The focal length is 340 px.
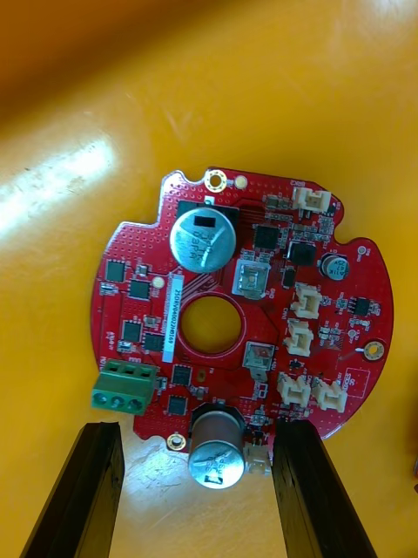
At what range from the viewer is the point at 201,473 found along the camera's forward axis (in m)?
0.10

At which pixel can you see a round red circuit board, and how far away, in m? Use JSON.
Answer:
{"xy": [234, 323], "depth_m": 0.109}

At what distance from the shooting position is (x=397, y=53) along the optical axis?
100mm

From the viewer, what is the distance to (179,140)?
99mm

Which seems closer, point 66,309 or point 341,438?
point 66,309

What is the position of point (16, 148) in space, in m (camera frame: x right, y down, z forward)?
(-0.051, -0.034, 0.094)

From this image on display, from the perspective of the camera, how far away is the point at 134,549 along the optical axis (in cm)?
12.9

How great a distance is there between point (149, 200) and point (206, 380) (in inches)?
2.29

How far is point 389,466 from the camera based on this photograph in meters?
0.13

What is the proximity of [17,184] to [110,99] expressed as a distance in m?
0.04

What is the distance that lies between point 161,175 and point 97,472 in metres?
0.08

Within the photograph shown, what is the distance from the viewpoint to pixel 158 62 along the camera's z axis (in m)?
0.09

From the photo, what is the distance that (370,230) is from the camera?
111 millimetres

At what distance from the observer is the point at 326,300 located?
100mm

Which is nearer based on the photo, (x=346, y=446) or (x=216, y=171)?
(x=216, y=171)

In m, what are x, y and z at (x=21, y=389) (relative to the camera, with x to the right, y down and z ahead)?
(-0.058, 0.039, 0.110)

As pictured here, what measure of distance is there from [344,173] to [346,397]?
6.7 centimetres
